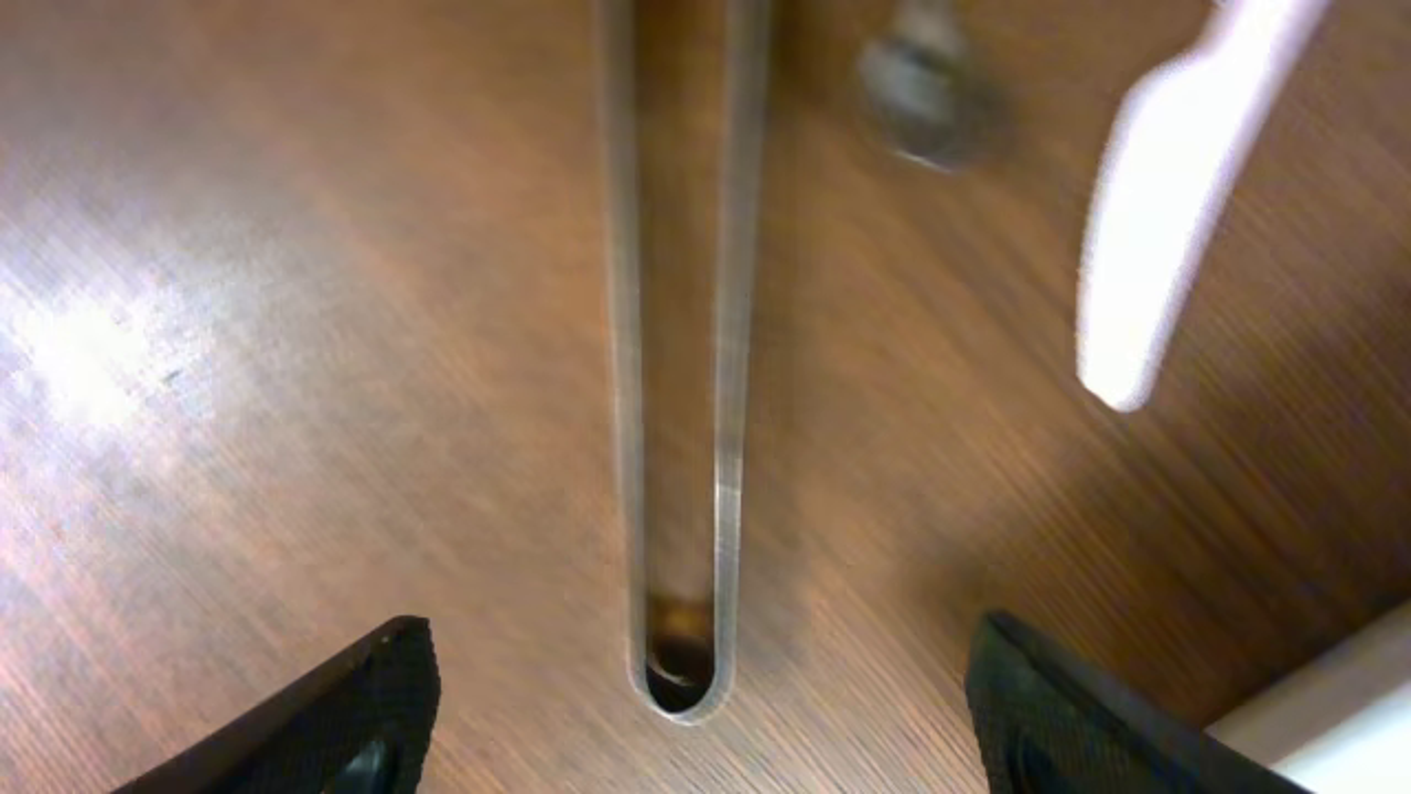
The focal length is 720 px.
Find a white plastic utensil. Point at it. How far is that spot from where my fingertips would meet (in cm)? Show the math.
Where the fingertips would meet: at (701, 652), depth ≈ 9.5 cm
White plastic utensil: at (1198, 106), depth ≈ 16.4 cm
Forward = object depth - fingertip depth = 16.4 - 9.5 = 6.9 cm
Right of the fingertips ≈ 11.5 cm
Down from the fingertips ≈ -10.2 cm
Straight-line distance = sqrt(forward^2 + right^2 + down^2) = sqrt(6.9^2 + 11.5^2 + (-10.2)^2) = 16.8 cm
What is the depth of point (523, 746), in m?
0.183
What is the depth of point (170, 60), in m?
0.176
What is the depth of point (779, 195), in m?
0.171
